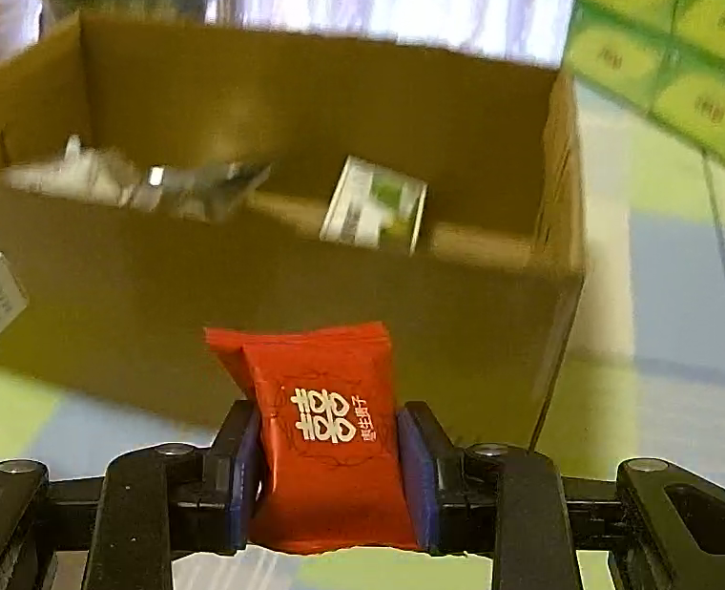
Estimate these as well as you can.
**Question:** Figure out whether the point at 79,290 or the point at 346,141 is nearer the camera.
**Answer:** the point at 79,290

**Question:** Figure out whether the red candy packet at 326,435 or the green-and-white carton at 376,202 is nearer the camera.
**Answer:** the red candy packet

**Question:** Figure out whether the point at 481,403 or the point at 292,44 is nearer the camera.
**Answer:** the point at 481,403

